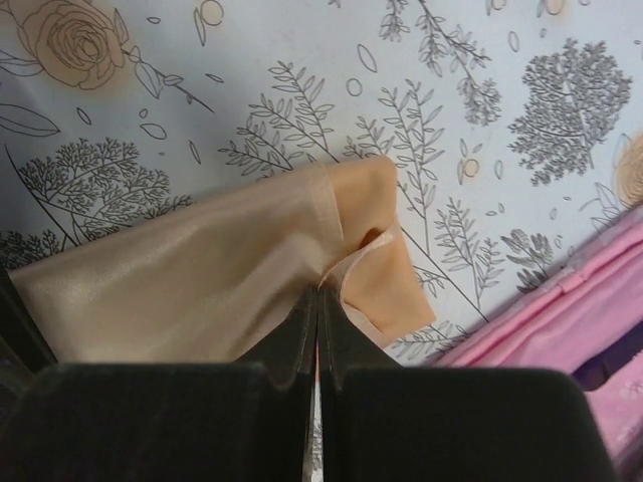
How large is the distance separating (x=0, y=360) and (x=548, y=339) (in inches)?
8.36

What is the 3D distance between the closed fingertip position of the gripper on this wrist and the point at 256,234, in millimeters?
34

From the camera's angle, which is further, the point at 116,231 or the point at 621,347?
the point at 621,347

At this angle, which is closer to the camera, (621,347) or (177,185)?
(177,185)

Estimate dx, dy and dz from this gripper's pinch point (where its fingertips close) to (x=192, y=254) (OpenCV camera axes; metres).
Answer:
(-0.048, -0.016, 0.000)

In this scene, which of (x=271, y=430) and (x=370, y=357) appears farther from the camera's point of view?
(x=370, y=357)

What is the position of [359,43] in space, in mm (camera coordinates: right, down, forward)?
(14, -74, 145)

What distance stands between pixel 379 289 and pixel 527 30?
12.3 centimetres

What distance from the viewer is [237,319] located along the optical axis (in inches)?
6.26

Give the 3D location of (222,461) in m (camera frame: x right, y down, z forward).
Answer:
(-0.007, 0.016, 0.029)

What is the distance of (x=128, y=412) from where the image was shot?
0.03m

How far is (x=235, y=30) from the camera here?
134mm

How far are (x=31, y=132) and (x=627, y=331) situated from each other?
0.29 meters

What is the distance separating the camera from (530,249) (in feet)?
0.62

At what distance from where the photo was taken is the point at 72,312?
0.463ft

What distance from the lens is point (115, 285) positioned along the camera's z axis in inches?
5.64

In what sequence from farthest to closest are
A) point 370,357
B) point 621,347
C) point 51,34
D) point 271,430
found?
point 621,347, point 51,34, point 370,357, point 271,430

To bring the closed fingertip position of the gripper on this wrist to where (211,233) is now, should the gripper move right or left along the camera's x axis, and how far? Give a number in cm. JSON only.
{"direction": "left", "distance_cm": 4.0}

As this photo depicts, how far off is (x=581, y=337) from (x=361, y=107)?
0.16 metres

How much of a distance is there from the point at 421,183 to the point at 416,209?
0.44 inches

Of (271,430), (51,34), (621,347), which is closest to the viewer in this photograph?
(271,430)

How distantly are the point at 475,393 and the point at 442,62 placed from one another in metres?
0.15

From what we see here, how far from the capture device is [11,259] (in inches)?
5.44

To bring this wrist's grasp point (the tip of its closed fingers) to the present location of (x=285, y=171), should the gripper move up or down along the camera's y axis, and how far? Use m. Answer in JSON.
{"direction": "up", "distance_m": 0.048}

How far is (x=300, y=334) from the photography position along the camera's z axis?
0.313 ft

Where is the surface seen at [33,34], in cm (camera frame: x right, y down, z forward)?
(-9.0, -6.6, 12.1)

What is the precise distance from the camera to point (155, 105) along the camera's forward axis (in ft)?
0.44
